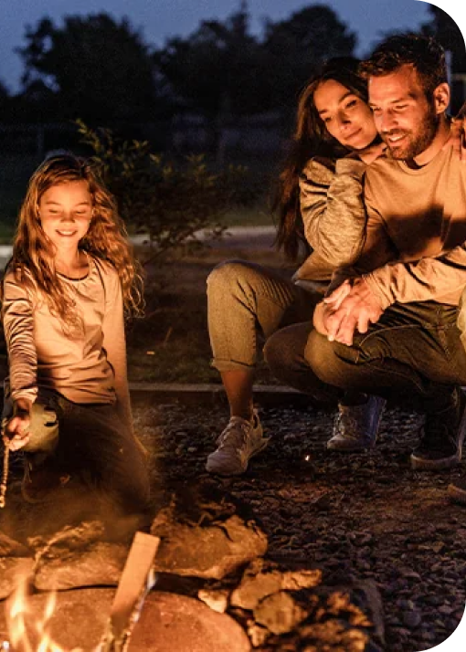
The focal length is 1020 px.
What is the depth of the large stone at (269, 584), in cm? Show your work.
Edges: (230, 604), (320, 570)
Physical span ≈ 27.2 cm
Span in the image = √((320 - 230)² + (604 - 570)²) = 96 px
Distance from the camera = focal length · physical span / span in the image = 1020 · 27.2 / 96 = 289.0 cm
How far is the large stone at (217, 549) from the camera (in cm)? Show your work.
Edges: (152, 533), (268, 541)
Physical span ≈ 34.3 cm
Span in the image = √((268 - 152)² + (541 - 533)²) = 116 px
Distance from the camera = focal length · physical span / span in the image = 1020 · 34.3 / 116 = 301.6 cm
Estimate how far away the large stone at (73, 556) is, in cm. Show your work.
Edges: (35, 556), (127, 556)
Physical span ≈ 26.6 cm
Span in the image = 127 - 35 = 92 px
Distance from the camera = focal length · physical span / span in the image = 1020 · 26.6 / 92 = 294.9 cm
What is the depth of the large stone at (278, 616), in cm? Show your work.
Edges: (262, 599), (296, 627)
Physical span ≈ 11.7 cm
Span in the image = √((296 - 262)² + (627 - 599)²) = 44 px
Distance from the camera = focal length · physical span / span in the image = 1020 · 11.7 / 44 = 271.2 cm
